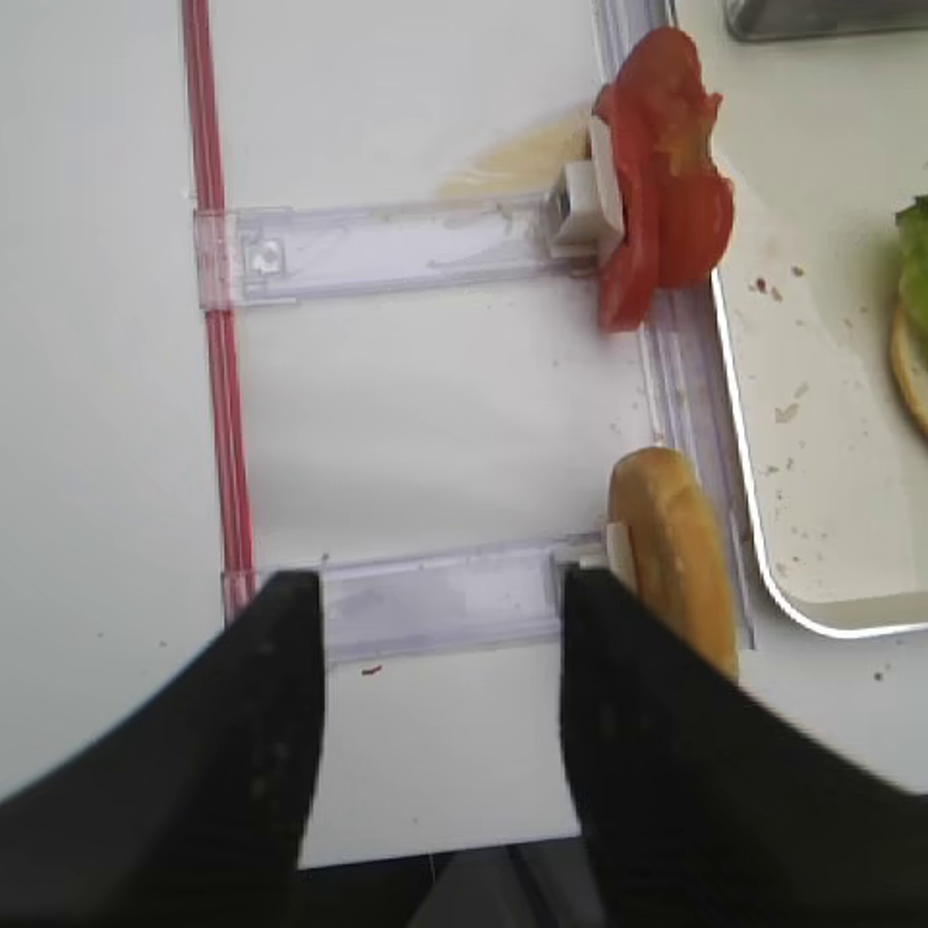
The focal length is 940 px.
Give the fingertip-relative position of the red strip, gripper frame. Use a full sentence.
Measured from the fingertips in the gripper frame, the red strip lies 3.6 inches to the left, 2.4 inches up and 11.7 inches forward.
